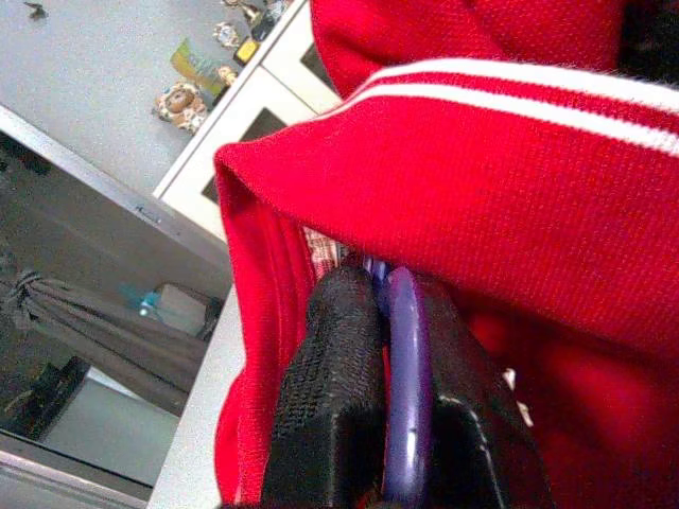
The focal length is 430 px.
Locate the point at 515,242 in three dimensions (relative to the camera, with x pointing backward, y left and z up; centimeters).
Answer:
(-7.4, -3.0, 0.2)

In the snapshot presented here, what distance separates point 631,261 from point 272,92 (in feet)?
3.238

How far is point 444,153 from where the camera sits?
0.265 feet

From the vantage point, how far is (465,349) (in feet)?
0.220

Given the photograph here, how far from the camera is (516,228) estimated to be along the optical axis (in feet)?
0.242

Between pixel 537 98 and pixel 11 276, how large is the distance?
1290 mm

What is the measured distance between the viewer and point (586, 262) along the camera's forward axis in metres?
0.072

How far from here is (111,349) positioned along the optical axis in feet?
3.655

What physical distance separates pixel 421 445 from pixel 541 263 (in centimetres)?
3.9

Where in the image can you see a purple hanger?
(403, 403)

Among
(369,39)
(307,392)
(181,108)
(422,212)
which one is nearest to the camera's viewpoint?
(307,392)

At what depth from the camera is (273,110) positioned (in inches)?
38.08

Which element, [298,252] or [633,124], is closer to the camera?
[633,124]

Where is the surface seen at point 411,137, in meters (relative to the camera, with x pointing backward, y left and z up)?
(-0.086, -0.014, 0.024)

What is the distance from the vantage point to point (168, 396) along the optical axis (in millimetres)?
1157

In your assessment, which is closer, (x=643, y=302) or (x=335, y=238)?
(x=643, y=302)

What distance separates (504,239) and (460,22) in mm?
55

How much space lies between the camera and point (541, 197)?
7.2cm
